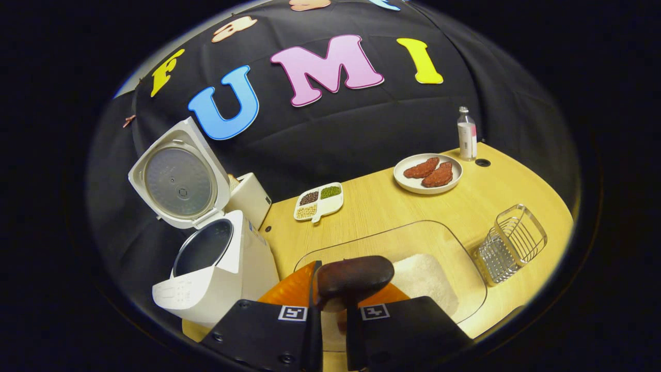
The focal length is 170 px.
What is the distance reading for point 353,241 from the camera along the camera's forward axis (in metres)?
0.337

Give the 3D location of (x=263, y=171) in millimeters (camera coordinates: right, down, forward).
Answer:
(-284, -89, 644)

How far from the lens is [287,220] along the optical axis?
0.499m

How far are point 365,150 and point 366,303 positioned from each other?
0.615 metres

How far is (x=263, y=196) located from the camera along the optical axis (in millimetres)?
578

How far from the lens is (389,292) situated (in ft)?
0.273

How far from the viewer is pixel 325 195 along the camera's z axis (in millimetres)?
527

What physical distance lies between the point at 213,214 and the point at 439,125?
0.888 metres

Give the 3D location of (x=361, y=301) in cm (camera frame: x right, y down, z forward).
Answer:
(1.7, 7.3, 7.4)

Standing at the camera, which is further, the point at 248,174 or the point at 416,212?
the point at 248,174

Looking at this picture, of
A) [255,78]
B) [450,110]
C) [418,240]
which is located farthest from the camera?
[450,110]

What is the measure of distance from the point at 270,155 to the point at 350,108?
36.7 cm

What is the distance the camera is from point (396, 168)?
1.606ft

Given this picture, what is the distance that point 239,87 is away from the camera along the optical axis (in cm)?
43.8

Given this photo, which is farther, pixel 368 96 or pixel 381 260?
pixel 368 96

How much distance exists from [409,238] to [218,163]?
1.395 ft

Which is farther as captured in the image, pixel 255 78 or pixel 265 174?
pixel 265 174

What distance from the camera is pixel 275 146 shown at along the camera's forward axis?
596 millimetres

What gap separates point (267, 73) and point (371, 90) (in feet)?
1.299

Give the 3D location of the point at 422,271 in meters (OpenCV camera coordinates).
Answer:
(0.131, 0.134, 0.187)

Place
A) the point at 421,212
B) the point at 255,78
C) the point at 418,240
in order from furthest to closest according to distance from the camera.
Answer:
the point at 255,78, the point at 421,212, the point at 418,240

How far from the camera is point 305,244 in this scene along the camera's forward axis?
38.0cm

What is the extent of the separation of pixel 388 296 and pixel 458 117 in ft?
2.835
